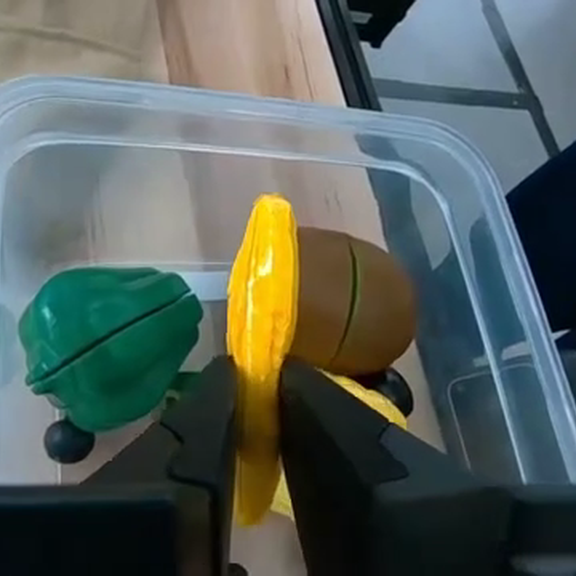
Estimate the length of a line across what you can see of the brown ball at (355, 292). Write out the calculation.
Actual size ≈ 4.7 cm
Edge pixels: (350, 375), (359, 241)
Size in pixels = √((359 - 350)² + (375 - 241)²) = 134 px
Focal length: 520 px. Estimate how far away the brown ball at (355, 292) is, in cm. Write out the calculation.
Depth = focal length · actual size / size in pixels = 520 · 4.7 / 134 = 18.2 cm
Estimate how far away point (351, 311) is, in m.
0.173
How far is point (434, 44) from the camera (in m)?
1.821
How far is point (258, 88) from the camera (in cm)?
26.0
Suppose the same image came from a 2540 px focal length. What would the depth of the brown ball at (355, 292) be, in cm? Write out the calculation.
Depth = focal length · actual size / size in pixels = 2540 · 4.7 / 134 = 89.1 cm
